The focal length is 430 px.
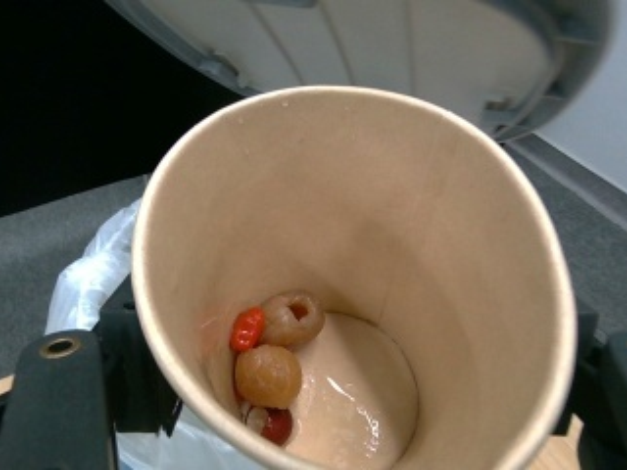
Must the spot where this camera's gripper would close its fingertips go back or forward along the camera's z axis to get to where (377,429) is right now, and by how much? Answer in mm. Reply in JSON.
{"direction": "forward", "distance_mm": 22}

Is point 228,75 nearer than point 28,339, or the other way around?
point 228,75

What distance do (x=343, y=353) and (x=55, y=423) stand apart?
0.391ft

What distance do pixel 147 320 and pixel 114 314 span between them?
1.4 centimetres

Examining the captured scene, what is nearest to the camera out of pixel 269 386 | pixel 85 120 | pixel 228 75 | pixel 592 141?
pixel 269 386

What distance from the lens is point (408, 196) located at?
0.373 feet

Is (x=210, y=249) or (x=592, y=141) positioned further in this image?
(x=592, y=141)

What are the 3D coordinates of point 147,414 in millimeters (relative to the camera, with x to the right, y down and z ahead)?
(-31, 33, 76)

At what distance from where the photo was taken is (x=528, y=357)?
0.07 m

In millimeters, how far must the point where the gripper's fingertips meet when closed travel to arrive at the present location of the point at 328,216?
26

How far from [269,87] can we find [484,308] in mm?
207

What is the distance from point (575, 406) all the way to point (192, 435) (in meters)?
0.13

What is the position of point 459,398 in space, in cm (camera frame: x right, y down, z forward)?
(3.2, 3.6, 9.6)

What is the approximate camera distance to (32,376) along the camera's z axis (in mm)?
57

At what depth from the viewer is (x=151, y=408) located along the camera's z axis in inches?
3.01

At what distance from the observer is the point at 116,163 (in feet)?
3.72

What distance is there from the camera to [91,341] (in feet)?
0.21

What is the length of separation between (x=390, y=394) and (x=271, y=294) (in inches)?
2.15

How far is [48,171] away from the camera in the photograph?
42.55 inches

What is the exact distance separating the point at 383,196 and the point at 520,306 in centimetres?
5.0

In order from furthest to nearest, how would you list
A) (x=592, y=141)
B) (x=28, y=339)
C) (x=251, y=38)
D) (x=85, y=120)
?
(x=592, y=141) > (x=28, y=339) > (x=85, y=120) > (x=251, y=38)

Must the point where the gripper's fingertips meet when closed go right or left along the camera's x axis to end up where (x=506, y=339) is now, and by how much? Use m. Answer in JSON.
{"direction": "right", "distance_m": 0.035}

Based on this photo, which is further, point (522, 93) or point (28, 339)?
point (28, 339)

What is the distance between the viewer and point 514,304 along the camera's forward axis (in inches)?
3.27

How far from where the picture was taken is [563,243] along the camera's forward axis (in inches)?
53.99

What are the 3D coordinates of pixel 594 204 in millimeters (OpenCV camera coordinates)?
(941, -102, 1483)

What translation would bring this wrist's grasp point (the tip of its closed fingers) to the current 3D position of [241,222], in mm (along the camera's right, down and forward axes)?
(-21, -10, 3)
